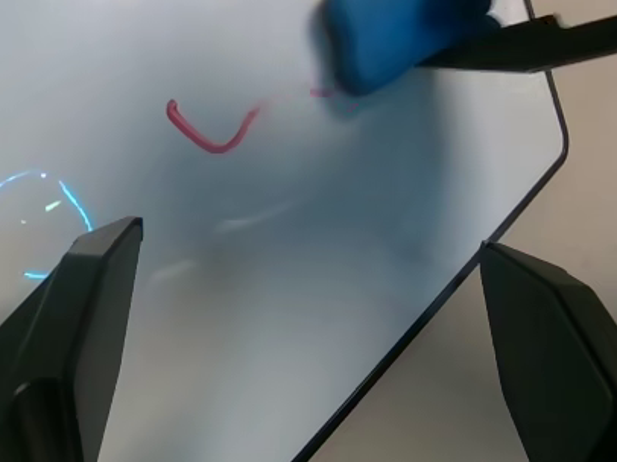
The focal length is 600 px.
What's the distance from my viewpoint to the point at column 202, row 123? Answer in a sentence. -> That's 19.1 cm.
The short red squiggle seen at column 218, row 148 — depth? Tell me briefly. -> About 19.6 cm from the camera.
